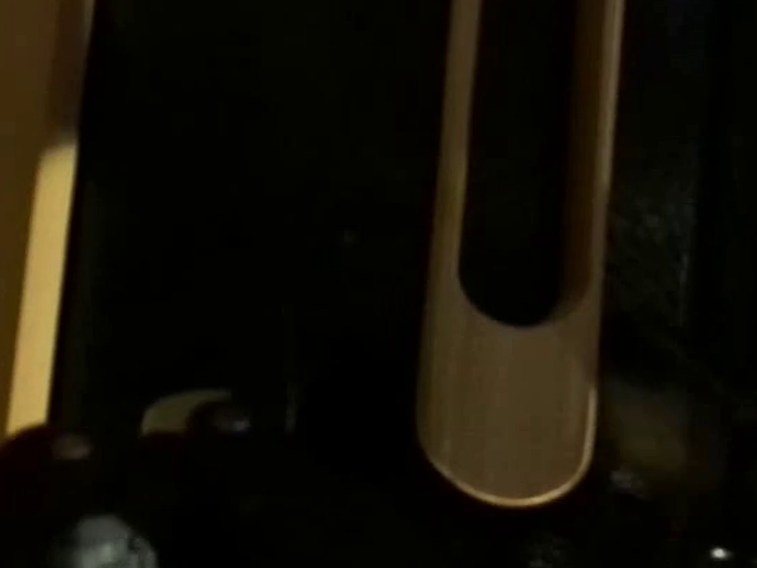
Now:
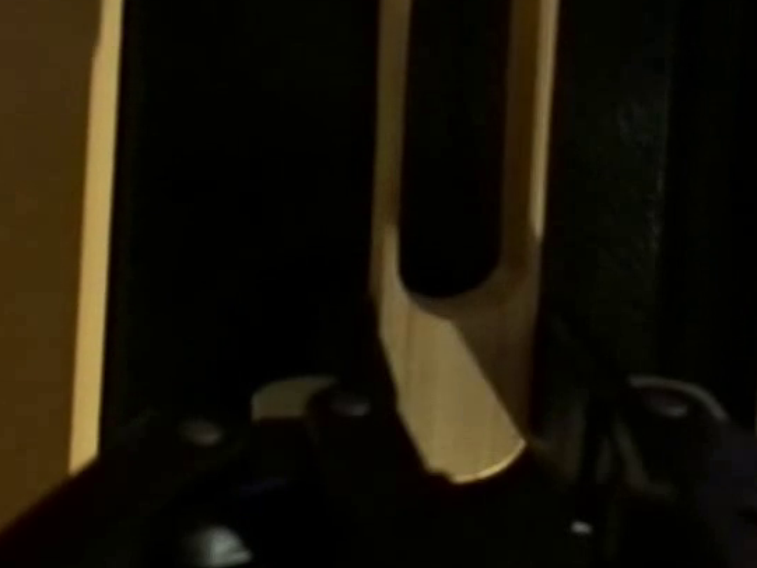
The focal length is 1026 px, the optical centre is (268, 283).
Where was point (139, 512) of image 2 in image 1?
on the gripper
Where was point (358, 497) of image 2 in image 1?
on the gripper
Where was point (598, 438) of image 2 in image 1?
on the gripper
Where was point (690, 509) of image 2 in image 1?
on the gripper
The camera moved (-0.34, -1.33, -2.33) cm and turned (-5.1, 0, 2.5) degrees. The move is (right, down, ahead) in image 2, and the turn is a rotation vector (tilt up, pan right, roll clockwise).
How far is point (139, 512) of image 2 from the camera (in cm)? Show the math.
Same point in image 1: it moves with the camera, so can't triangulate
Depth ≈ 10.5 cm
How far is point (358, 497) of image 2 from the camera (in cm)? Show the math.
Same point in image 1: it moves with the camera, so can't triangulate
Depth ≈ 10.0 cm
